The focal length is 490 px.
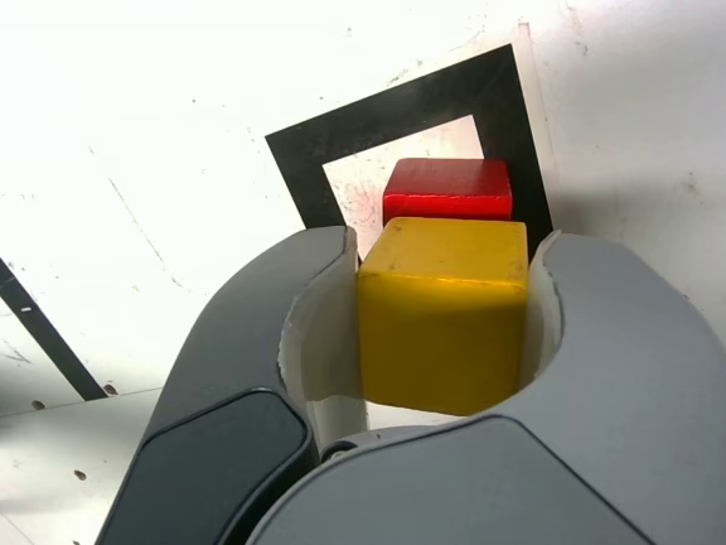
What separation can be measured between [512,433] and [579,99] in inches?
5.76

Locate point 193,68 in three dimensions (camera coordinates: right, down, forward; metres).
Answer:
(-0.066, -0.079, 0.189)

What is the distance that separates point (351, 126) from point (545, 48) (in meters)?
0.07

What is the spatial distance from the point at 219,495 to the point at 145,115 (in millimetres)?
184

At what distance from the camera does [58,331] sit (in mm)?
276

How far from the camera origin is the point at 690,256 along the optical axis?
0.619 feet

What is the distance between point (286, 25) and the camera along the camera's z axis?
0.576 ft

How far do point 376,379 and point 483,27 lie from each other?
0.12 meters

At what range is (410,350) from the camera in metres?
0.12

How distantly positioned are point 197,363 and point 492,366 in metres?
0.07

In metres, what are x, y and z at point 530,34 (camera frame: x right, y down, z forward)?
(0.055, -0.079, 0.163)

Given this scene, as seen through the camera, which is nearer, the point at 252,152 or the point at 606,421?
the point at 606,421

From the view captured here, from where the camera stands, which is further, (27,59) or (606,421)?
(27,59)

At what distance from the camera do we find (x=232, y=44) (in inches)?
7.17

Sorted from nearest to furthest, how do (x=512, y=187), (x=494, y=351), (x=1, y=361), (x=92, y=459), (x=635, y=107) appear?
(x=494, y=351)
(x=635, y=107)
(x=512, y=187)
(x=1, y=361)
(x=92, y=459)

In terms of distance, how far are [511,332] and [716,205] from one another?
0.390 ft

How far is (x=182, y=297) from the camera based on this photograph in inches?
9.69

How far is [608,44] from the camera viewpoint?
160mm

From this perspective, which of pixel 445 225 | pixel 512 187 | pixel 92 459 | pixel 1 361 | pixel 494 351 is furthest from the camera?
pixel 92 459

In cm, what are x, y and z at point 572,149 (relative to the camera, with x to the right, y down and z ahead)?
(7.6, -4.4, 17.8)

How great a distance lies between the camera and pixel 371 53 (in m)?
0.17

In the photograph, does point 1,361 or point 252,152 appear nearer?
point 252,152

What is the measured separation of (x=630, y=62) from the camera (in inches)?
6.36
